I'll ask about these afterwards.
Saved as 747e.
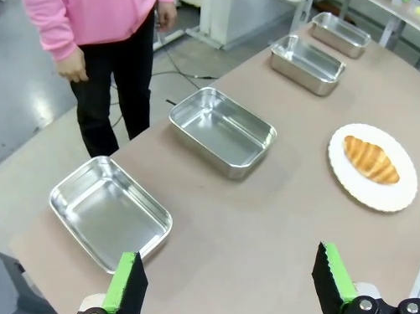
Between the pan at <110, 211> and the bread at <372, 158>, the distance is 51 centimeters.
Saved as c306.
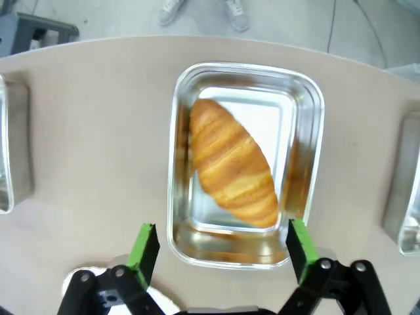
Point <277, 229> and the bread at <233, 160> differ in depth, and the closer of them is the bread at <233, 160>.
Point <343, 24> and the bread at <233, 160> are 127 centimeters apart.
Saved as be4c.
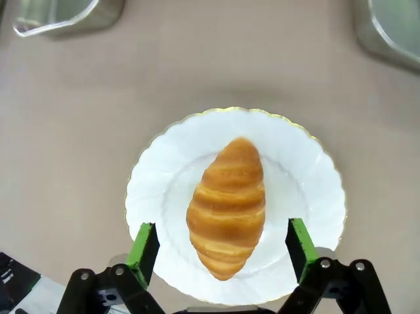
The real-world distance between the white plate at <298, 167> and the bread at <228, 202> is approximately 7 centimeters.
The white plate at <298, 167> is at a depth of 20 centimeters.
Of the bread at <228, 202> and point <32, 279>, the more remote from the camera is point <32, 279>.
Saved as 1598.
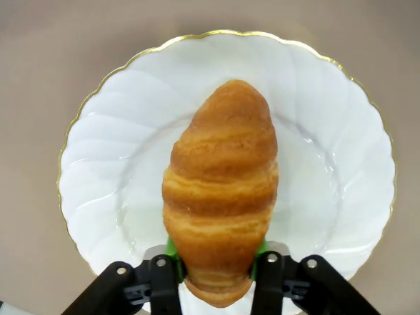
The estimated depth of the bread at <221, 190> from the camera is 11 centimeters.
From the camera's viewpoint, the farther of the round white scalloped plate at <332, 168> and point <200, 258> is the round white scalloped plate at <332, 168>.
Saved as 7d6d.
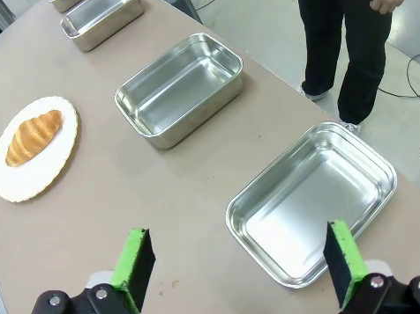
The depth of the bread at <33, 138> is 51 centimeters.
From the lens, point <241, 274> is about 37 centimeters away.
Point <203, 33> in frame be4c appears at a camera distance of 20 centimeters.
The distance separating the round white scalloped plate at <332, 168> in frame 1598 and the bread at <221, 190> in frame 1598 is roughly 7 centimeters.
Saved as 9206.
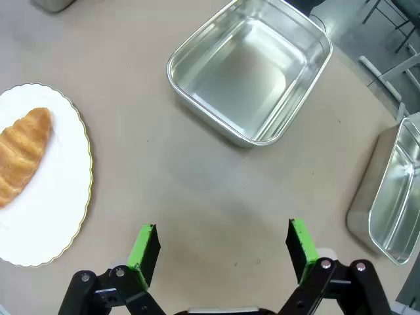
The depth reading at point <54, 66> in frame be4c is 22 centimeters.
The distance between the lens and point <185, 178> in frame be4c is 22 centimeters.
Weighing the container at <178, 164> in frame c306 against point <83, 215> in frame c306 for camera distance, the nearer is the container at <178, 164> in frame c306.
